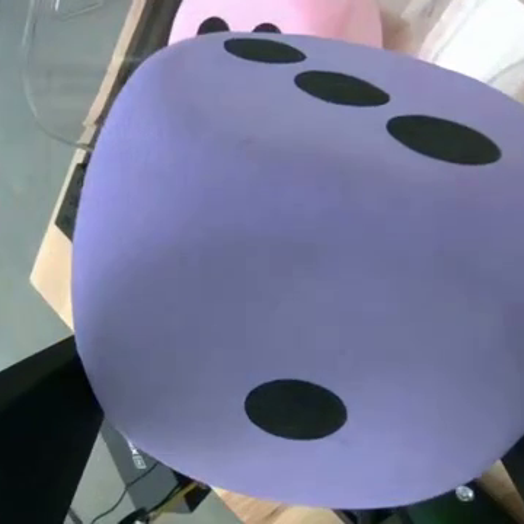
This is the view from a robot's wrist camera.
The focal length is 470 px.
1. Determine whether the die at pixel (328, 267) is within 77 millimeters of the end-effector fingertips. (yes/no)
Yes.
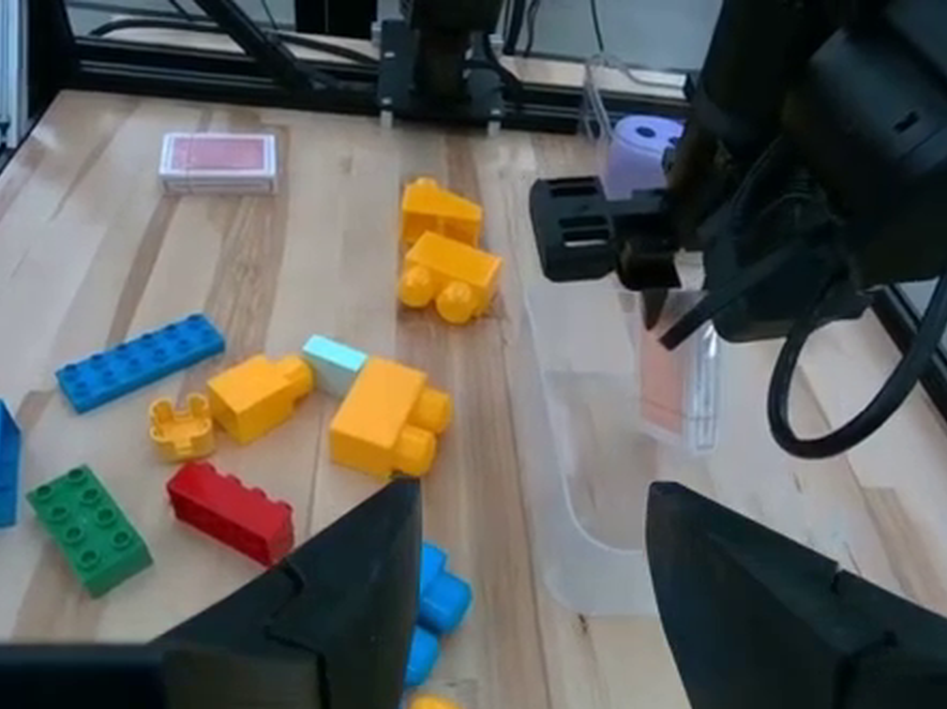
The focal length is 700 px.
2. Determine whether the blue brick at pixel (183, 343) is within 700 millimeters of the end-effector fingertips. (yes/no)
Yes.
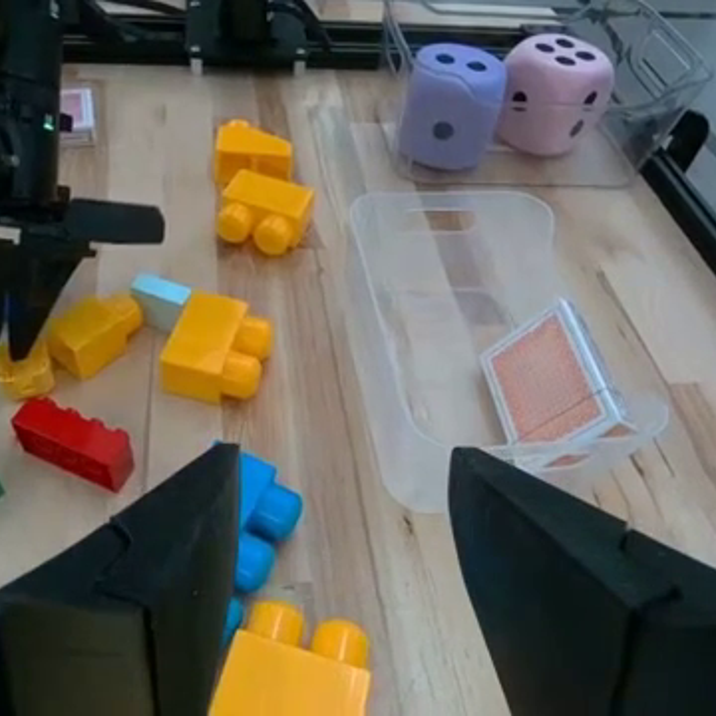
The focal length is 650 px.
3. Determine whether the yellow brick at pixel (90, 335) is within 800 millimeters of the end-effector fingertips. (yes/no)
Yes.
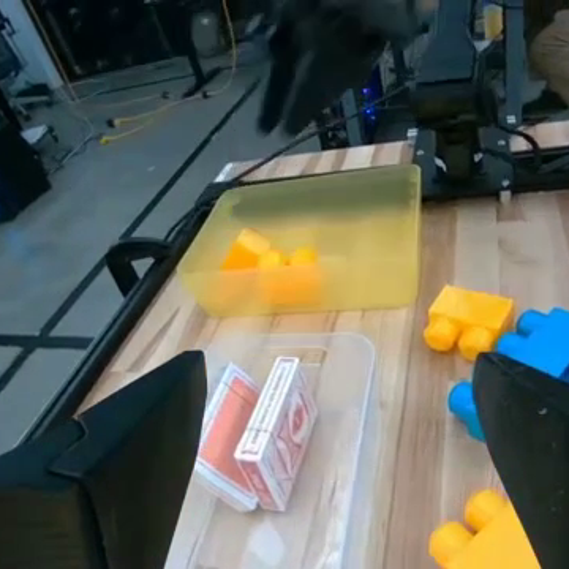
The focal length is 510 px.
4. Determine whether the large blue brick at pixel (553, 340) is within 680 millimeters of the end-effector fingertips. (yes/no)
Yes.
